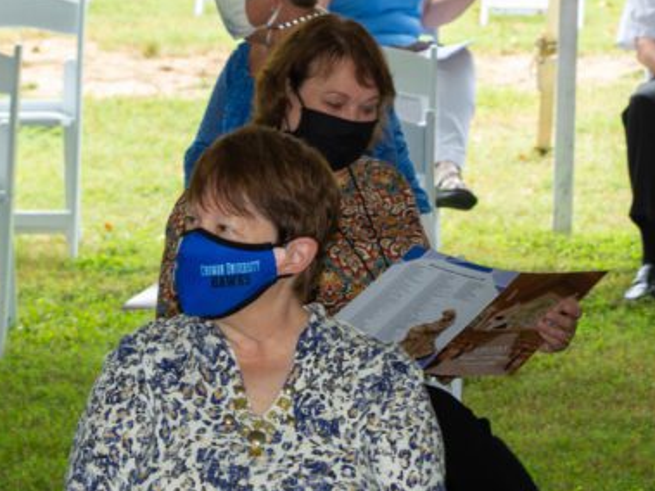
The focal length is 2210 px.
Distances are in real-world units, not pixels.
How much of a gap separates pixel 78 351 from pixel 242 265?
337 centimetres

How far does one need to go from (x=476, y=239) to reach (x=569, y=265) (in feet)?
1.41

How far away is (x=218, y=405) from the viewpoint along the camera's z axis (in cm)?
342

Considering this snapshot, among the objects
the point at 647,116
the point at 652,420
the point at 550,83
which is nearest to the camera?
the point at 652,420

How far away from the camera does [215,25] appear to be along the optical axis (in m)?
11.9

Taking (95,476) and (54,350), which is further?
(54,350)

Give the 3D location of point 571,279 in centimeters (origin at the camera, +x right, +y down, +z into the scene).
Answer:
(44, 6, 399)

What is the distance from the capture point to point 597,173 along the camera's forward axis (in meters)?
9.11

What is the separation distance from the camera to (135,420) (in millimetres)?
3381

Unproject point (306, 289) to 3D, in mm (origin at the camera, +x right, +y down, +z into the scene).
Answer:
(-33, 70, 3561)

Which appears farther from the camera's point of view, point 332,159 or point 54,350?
point 54,350

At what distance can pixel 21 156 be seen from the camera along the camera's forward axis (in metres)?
9.33

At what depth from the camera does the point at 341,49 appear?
4.51 metres

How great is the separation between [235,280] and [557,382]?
321 centimetres

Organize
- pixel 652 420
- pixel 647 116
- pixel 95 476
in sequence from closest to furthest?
pixel 95 476, pixel 652 420, pixel 647 116

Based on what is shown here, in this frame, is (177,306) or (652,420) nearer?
(177,306)

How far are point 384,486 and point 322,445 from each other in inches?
4.5

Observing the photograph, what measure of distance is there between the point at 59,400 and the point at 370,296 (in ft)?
8.21

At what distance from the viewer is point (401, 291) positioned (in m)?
3.97

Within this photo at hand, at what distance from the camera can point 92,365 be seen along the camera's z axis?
21.6 feet

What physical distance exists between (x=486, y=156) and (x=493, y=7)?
43.7 inches

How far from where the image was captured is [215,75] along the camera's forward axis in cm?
1069

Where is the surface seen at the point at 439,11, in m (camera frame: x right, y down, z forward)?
(0.40, -0.84, 7.91)
